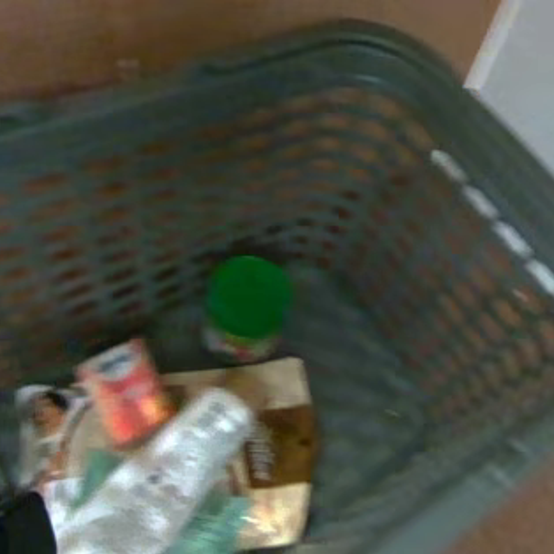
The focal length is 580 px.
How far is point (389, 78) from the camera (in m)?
0.40
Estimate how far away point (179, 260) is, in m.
0.47
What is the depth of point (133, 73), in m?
0.40
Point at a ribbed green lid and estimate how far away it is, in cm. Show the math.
Position in the image: (251, 288)
Edge pixels: (239, 335), (259, 258)
Size in the image = √((259 - 239)² + (335 - 258)²) = 80 px
Actual size ≈ 6.6 cm
Distance = focal length × actual size / size in the image = 580 × 6.6 / 80 = 47.9 cm
